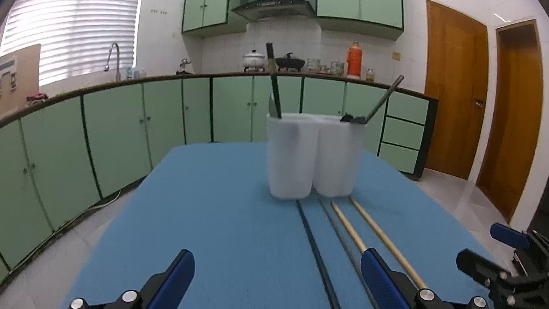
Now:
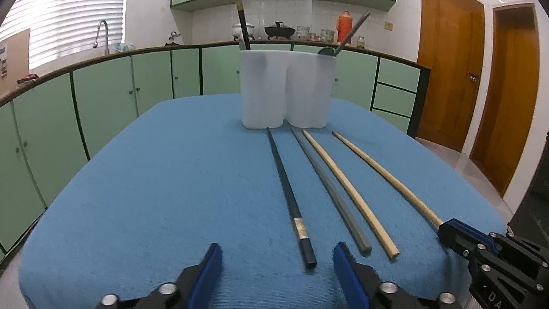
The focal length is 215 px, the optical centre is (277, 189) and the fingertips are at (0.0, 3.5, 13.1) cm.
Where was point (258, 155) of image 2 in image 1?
[293, 239]
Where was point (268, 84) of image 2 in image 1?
[299, 156]
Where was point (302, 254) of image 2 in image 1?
out of view
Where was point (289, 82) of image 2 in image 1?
[319, 152]
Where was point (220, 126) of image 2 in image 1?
[245, 191]
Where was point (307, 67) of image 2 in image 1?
[339, 137]
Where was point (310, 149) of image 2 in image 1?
[342, 230]
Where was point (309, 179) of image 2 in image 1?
[345, 269]
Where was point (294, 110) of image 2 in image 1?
[322, 177]
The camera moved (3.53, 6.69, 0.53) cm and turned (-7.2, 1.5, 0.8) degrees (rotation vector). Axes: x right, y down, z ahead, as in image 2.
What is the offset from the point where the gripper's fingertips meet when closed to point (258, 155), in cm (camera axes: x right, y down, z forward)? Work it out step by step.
Match in image 1: (293, 239)
Lens distortion: small
With the camera's turn undone = (293, 239) rotated by (7.2, -1.5, -0.8) degrees = (288, 211)
Parallax in y = 211 - 155 = 56 px
Pixels from centre = 211 - 189 = 22 px
Depth = (focal length × move down - pixels from centre × move ahead) / parallax = (215 × 6.69 - 22 × 0.53) / 56 = (1438.35 - 11.66) / 56 = 1426.69 / 56 = 25.5 cm
Right of the camera = (x - centre x) × depth / focal length = (258 - 277) × 25.5 / 215 = -2.3 cm
Down from the camera = (y - centre y) × depth / focal length = (155 - 189) × 25.5 / 215 = -4.0 cm
From the fingertips = (right, down, depth) - fingertips = (-2.3, -4.0, 25.5) - (0.0, 3.5, 13.1) = (-2.3, -7.5, 12.4) cm
If I closed now, would that point be between the fingertips? no
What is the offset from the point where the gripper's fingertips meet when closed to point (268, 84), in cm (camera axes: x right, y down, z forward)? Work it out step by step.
Match in image 1: (299, 156)
Lens distortion: too large to triangulate
Depth ≈ 28.3 cm
Right of the camera ≈ -1.3 cm
Down from the camera ≈ -15.1 cm
From the fingertips = (right, down, depth) - fingertips = (-1.3, -15.1, 28.3) - (0.0, 3.5, 13.1) = (-1.3, -18.6, 15.2) cm
If I closed now, would that point be between the fingertips? no
